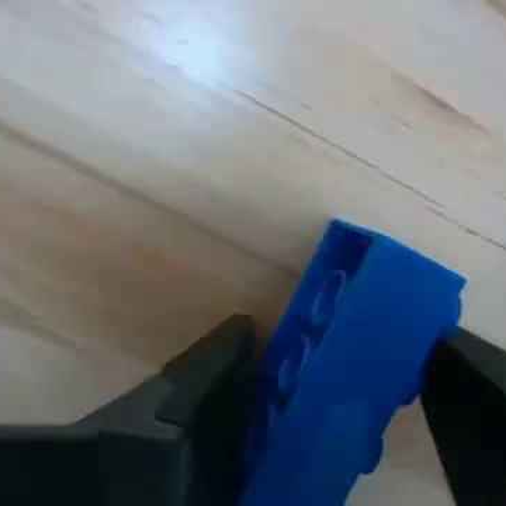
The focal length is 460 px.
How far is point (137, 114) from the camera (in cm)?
10.1
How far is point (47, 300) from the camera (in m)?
0.104
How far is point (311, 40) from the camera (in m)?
0.106
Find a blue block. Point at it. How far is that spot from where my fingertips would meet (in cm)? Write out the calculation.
Where the fingertips would meet: at (330, 334), depth ~ 10.9 cm
Blue block: at (373, 308), depth ~ 8.1 cm
Ahead = object depth - fingertip depth = 8.1 - 10.9 = -2.8 cm
Right of the fingertips ~ 0.5 cm
Down from the fingertips ~ -0.9 cm
Straight-line distance = sqrt(ahead**2 + right**2 + down**2) = sqrt((-2.8)**2 + 0.5**2 + (-0.9)**2) = 3.0 cm
